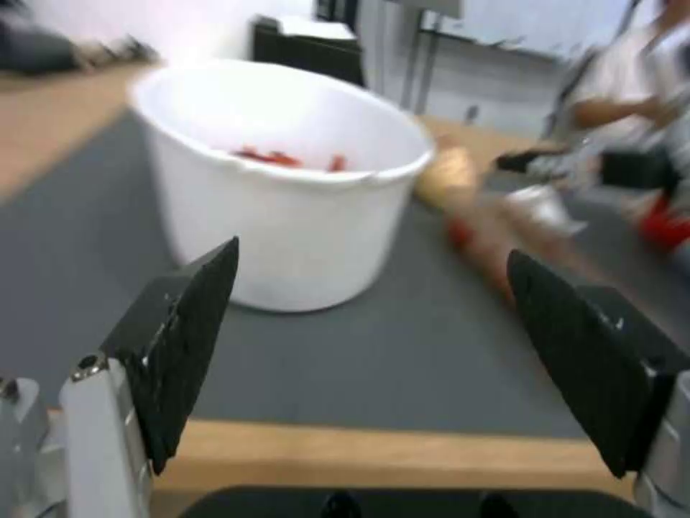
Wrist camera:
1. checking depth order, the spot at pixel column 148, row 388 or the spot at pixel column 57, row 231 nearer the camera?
Weighing the spot at pixel column 148, row 388 against the spot at pixel column 57, row 231 for camera distance, the nearer is the spot at pixel column 148, row 388.
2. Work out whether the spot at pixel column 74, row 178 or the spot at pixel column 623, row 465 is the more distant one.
From the camera's viewpoint, the farther of the spot at pixel column 74, row 178 and the spot at pixel column 623, row 465 is the spot at pixel column 74, row 178.
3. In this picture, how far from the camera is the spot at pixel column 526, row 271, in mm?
From the viewpoint of this photo, the spot at pixel column 526, row 271 is 111 mm away.
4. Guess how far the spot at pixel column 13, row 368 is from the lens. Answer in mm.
In this image, the depth of the spot at pixel column 13, row 368 is roughly 189 mm.
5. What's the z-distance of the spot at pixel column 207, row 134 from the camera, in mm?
The estimated depth of the spot at pixel column 207, row 134 from the camera is 334 mm.
